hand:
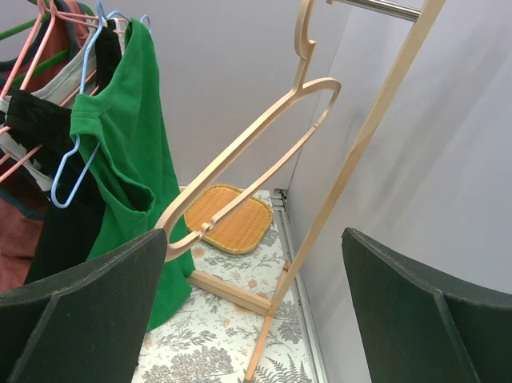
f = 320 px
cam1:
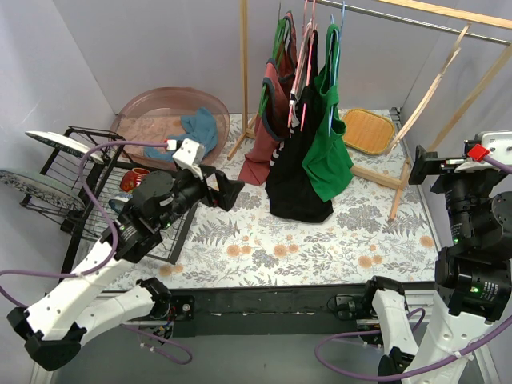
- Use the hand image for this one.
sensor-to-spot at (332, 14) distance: 0.631 m.
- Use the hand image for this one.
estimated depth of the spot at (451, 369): 0.068 m.
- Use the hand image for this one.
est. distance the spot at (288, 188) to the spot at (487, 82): 0.667 m.
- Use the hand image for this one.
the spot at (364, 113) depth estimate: 0.528 m.
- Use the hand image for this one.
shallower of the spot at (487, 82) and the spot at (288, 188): The spot at (487, 82).
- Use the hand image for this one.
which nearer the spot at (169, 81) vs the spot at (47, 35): The spot at (47, 35).
